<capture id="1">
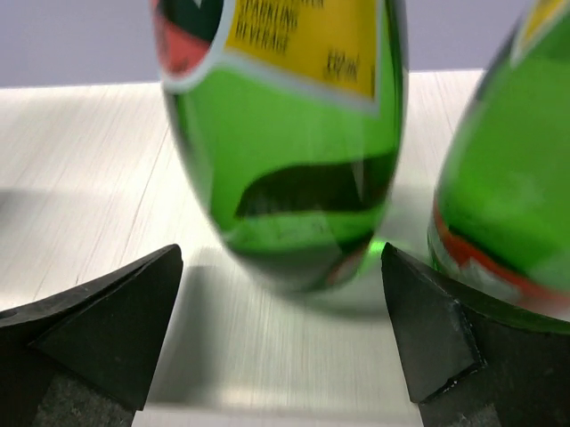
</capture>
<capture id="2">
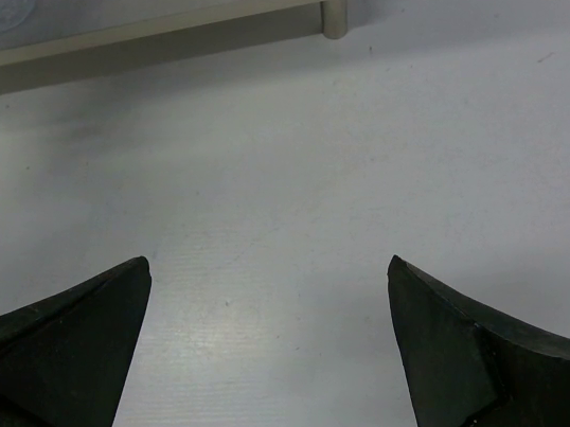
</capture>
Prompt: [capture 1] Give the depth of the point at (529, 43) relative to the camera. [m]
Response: 0.077 meters

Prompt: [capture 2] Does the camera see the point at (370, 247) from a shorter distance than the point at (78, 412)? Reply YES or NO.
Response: NO

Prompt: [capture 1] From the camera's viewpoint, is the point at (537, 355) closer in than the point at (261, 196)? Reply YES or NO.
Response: YES

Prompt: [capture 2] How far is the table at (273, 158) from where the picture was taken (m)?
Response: 0.357 meters

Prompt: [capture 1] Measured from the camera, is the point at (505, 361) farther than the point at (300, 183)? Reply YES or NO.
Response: NO

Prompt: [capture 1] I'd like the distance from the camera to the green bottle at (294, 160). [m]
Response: 0.084 meters

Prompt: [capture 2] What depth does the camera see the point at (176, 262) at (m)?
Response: 0.327 meters

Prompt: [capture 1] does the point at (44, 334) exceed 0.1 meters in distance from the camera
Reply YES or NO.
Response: NO

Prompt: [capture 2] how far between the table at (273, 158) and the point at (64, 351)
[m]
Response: 0.280 meters

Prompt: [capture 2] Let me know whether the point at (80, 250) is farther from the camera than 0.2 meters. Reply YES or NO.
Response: YES

